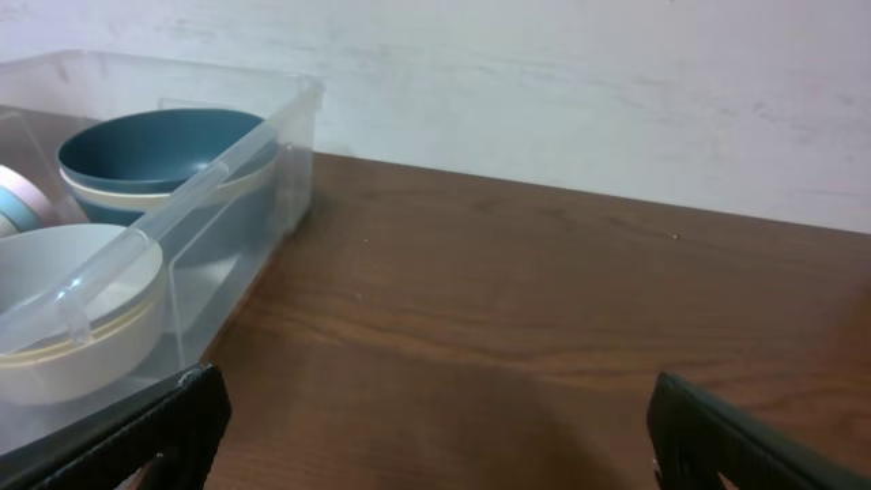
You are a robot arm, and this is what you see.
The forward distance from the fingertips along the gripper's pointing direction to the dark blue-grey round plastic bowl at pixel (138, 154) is 32.6 cm.
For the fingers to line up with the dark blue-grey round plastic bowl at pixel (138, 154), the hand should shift 27.2 cm left.
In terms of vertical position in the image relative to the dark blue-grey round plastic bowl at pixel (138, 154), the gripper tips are further down.
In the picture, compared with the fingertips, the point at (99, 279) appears higher.
